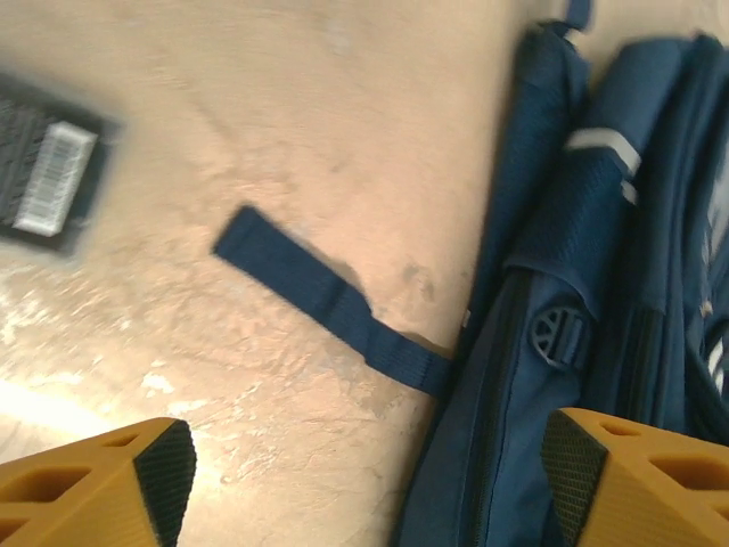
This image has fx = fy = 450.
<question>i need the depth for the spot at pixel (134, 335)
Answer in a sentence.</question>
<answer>In this image, the depth of the spot at pixel (134, 335) is roughly 17.4 cm.</answer>
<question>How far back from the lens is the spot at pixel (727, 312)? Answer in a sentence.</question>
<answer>From where the picture was taken, the spot at pixel (727, 312) is about 33.5 cm away.</answer>
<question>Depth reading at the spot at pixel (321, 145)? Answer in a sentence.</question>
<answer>As far as I can tell, the spot at pixel (321, 145) is 19.7 cm from the camera.</answer>
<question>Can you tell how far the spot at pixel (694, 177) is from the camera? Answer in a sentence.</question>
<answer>The spot at pixel (694, 177) has a depth from the camera of 25.9 cm.</answer>
